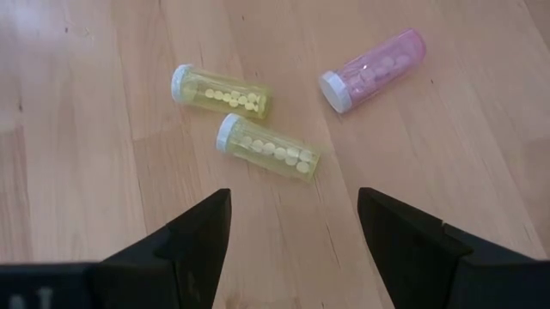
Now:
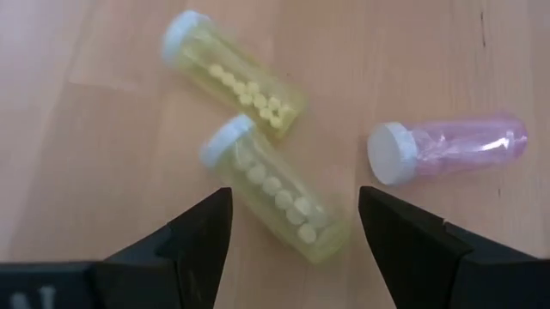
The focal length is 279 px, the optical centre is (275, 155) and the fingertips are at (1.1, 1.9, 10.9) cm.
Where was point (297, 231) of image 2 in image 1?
[296, 168]
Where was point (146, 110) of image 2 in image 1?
[180, 136]
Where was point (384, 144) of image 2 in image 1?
[328, 89]
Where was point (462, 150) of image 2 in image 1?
[386, 67]
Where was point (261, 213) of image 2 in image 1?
[268, 166]
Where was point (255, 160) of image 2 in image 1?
[251, 137]
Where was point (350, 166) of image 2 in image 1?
[317, 114]
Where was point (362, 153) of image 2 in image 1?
[324, 101]
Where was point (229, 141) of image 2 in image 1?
[227, 132]
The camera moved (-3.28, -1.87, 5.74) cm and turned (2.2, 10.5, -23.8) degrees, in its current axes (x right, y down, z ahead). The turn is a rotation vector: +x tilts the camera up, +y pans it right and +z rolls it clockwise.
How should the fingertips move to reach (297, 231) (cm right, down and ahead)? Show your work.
Match in image 1: (296, 168)
Lens distortion: small
Corrected for the turn = (296, 168) rotated by (-2.2, -10.5, 23.8) degrees = (237, 175)
Shift in x = 237 - 297 = -60 px
Pixels from centre = 237 - 275 = -38 px
Depth = (focal length × move right - pixels from centre × move ahead) / shift = (279 × (-3.28) - (-38) × 5.74) / (-60) = (-915.12 - (-218.12)) / (-60) = -697 / (-60) = 11.6 cm
Right of the camera = (x - centre x) × depth / focal length = (297 - 275) × 11.6 / 279 = 0.9 cm
Down from the camera = (y - centre y) × depth / focal length = (231 - 155) × 11.6 / 279 = 3.2 cm
Offset = (right, down, depth) - fingertips = (0.9, 3.2, 11.6) - (1.1, 1.9, 10.9) = (-0.2, 1.3, 0.7) cm
Would the fingertips close on that exact spot? maybe
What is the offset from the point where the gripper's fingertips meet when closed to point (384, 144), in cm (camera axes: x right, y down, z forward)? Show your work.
Match in image 1: (328, 89)
Lens distortion: small
Corrected for the turn = (328, 89) rotated by (-2.2, -10.5, 23.8) degrees = (297, 117)
Shift in x = 297 - 384 = -87 px
Pixels from centre = 297 - 275 = 22 px
Depth = (focal length × move right - pixels from centre × move ahead) / shift = (279 × (-3.28) - 22 × 5.74) / (-87) = (-915.12 - 126.28) / (-87) = -1041.4 / (-87) = 12.0 cm
Right of the camera = (x - centre x) × depth / focal length = (384 - 275) × 12.0 / 279 = 4.7 cm
Down from the camera = (y - centre y) × depth / focal length = (144 - 155) × 12.0 / 279 = -0.5 cm
Offset = (right, down, depth) - fingertips = (4.7, -0.5, 12.0) - (1.1, 1.9, 10.9) = (3.6, -2.4, 1.1) cm
Would the fingertips close on that exact spot? no
